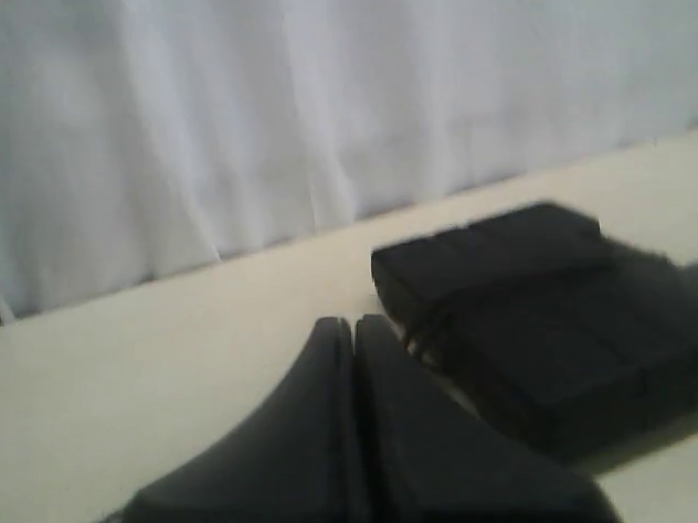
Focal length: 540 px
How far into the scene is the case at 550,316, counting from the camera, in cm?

Maybe 37.9 cm.

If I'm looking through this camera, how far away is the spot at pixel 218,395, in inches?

Roughly 17.8 in from the viewpoint.

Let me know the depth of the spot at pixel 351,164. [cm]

I'd estimate 69.5 cm.

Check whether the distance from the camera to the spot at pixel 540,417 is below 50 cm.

Yes

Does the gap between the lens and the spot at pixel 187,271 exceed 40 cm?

Yes

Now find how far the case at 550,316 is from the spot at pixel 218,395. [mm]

Estimated: 266 mm.

